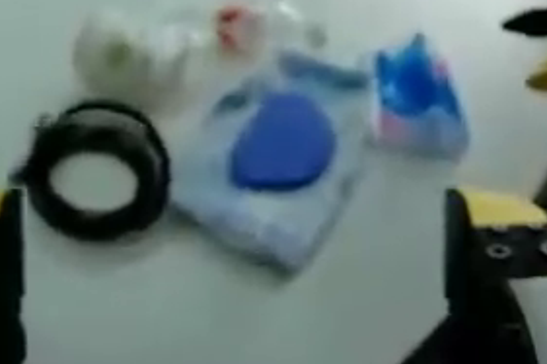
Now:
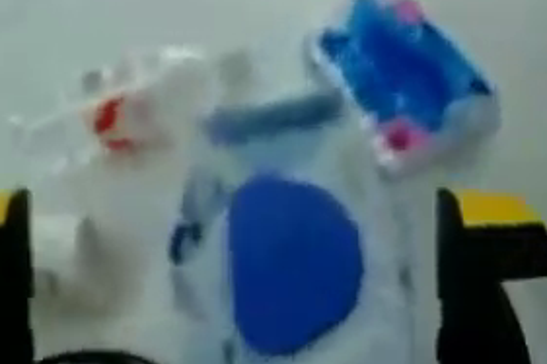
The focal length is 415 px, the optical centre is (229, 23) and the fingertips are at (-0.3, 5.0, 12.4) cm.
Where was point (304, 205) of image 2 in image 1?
[311, 122]
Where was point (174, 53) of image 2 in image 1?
[285, 8]
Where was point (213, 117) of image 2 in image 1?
[288, 53]
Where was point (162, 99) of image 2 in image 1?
[266, 28]
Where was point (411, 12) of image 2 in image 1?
[443, 69]
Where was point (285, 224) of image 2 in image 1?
[294, 123]
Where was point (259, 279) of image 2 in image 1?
[260, 139]
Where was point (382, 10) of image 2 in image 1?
[424, 57]
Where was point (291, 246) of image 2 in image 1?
[290, 134]
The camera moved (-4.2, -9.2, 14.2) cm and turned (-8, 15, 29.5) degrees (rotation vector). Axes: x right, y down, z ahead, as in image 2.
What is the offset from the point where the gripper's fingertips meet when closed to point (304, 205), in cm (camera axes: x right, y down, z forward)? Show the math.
Same point in image 1: (311, 122)
Lens distortion: too large to triangulate
Depth ≈ 21.8 cm
Right of the camera ≈ 4.3 cm
Down from the camera ≈ 10.4 cm
Offset = (right, down, depth) - fingertips = (4.3, 10.4, 21.8) - (-0.3, 5.0, 12.4) = (4.6, 5.4, 9.4) cm
Between the fingers? no
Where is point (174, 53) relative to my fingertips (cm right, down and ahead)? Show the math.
Same point in image 1: (285, 8)
Lens distortion: small
Without the rotation = (285, 8) rotated by (8, -15, -29.5) degrees = (150, -47)
Disparity in y = -47 - 53 = -100 px
Pixels from centre = -47 - 23 = -70 px
Depth = (focal length · move down - pixels from centre · move ahead) / disparity = (415 · (-9.2) - (-70) · 14.2) / (-100) = (-3818 - (-994)) / (-100) = -2824 / (-100) = 28.2 cm
Right of the camera = (x - centre x) · depth / focal length = (174 - 229) · 28.2 / 415 = -3.7 cm
Down from the camera = (y - centre y) · depth / focal length = (53 - 23) · 28.2 / 415 = 2.0 cm
Offset = (right, down, depth) - fingertips = (-3.7, 2.0, 28.2) - (-0.3, 5.0, 12.4) = (-3.4, -3.0, 15.8) cm
Between the fingers? no
